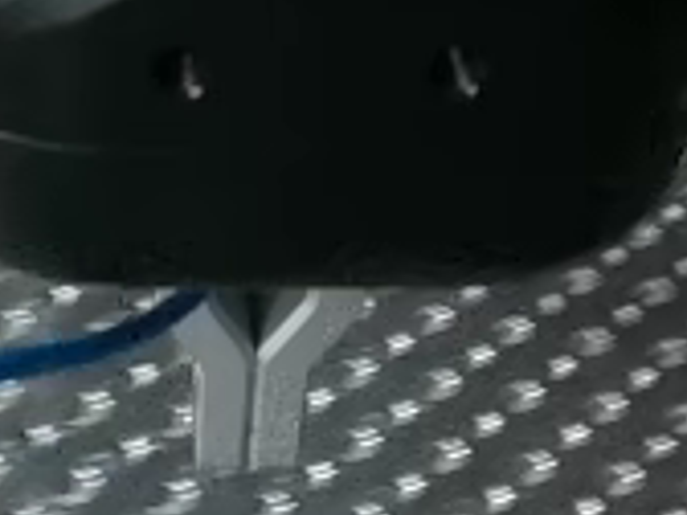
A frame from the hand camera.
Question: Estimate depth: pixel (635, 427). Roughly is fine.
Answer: 30 cm

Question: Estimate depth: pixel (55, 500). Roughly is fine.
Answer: 24 cm

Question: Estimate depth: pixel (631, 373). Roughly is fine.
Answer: 31 cm

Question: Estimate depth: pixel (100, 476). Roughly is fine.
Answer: 25 cm

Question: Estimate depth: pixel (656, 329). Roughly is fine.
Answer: 32 cm

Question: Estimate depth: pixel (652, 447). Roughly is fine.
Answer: 29 cm

